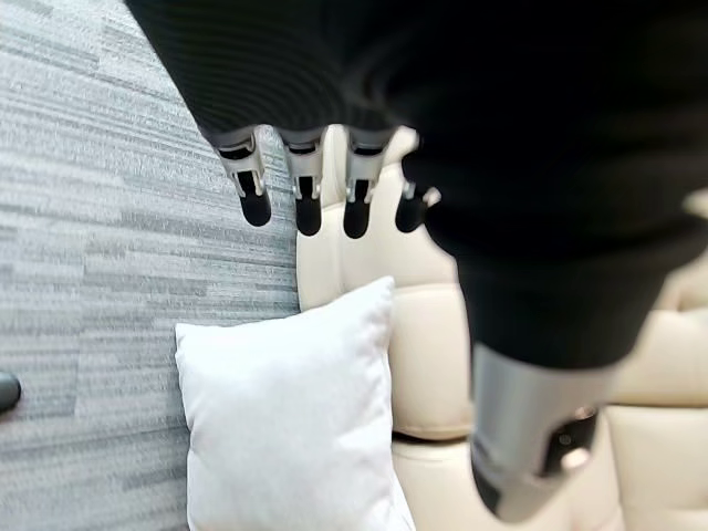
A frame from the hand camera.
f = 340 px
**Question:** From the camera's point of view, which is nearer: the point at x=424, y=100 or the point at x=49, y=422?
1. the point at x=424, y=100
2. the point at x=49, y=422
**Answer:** 1

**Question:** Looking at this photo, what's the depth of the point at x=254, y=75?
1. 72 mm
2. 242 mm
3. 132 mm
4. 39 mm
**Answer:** 1

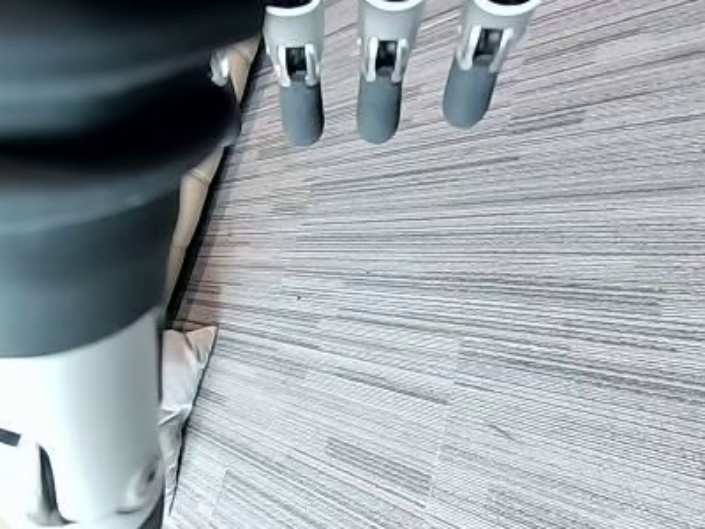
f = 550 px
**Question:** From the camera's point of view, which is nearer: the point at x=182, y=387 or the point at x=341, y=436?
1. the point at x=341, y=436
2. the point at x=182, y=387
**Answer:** 1

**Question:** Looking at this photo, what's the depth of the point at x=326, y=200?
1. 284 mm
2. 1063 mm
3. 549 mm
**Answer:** 2

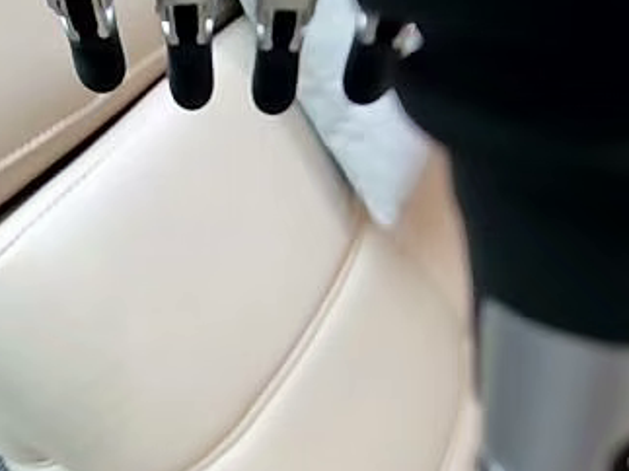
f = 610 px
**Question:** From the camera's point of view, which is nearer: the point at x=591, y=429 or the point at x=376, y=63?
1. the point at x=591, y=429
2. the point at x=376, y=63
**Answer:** 1

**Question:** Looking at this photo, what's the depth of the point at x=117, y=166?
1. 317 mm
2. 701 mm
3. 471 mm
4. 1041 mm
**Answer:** 1

